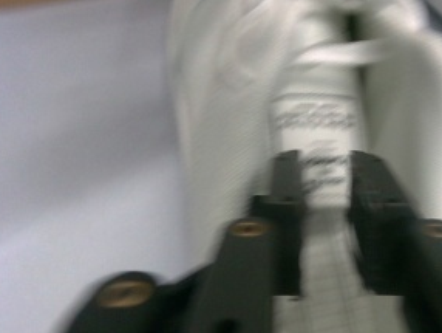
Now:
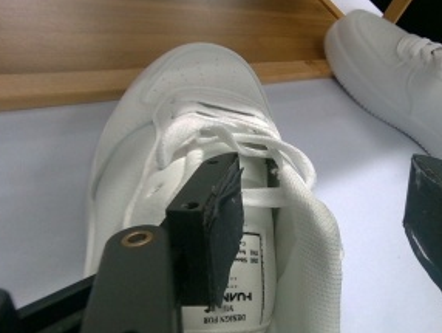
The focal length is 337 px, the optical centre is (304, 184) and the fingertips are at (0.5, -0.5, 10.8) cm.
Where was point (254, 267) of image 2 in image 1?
[348, 131]
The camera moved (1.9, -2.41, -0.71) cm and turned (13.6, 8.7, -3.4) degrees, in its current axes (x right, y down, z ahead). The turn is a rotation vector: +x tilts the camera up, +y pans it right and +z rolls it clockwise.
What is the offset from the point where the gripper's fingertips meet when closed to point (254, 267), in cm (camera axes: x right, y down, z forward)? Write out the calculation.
In image 1: (348, 131)
Lens distortion: small
Without the rotation = (348, 131) rotated by (-13.6, -8.7, 3.4) degrees = (297, 213)
Shift in y = 213 - 267 = -54 px
Pixels from centre = 213 - 184 = 29 px
Depth = (focal length * move down - pixels from centre * move ahead) / shift = (337 * (-2.41) - 29 * (-0.71)) / (-54) = (-812.17 - (-20.59)) / (-54) = -791.58 / (-54) = 14.7 cm
Right of the camera = (x - centre x) * depth / focal length = (254 - 304) * 14.7 / 337 = -2.2 cm
Down from the camera = (y - centre y) * depth / focal length = (267 - 184) * 14.7 / 337 = 3.6 cm
Offset = (right, down, depth) - fingertips = (-2.2, 3.6, 14.7) - (0.5, -0.5, 10.8) = (-2.7, 4.1, 3.9) cm
Between the fingers? no
